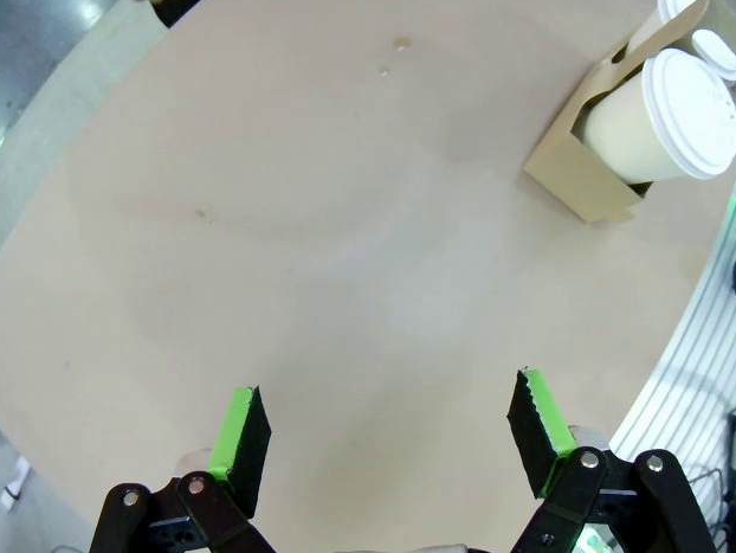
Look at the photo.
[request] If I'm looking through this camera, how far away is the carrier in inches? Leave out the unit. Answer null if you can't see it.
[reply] 12.3
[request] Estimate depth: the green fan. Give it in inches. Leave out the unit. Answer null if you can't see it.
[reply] null
